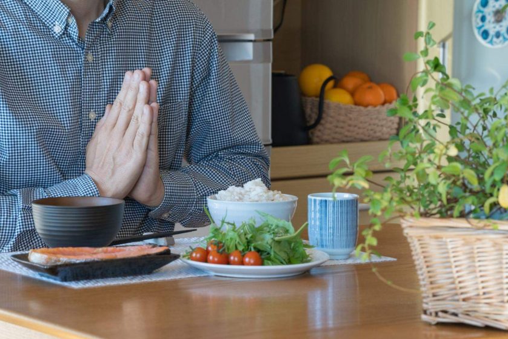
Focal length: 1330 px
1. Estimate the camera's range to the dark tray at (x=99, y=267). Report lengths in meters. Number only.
1.71
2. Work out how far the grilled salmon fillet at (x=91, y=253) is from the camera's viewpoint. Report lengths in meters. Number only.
1.75
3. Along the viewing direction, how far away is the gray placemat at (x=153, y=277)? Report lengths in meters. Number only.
1.73
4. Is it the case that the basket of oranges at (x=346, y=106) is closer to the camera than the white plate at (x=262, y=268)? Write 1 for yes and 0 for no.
0
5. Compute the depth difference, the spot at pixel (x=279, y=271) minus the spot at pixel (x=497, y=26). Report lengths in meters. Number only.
-1.96
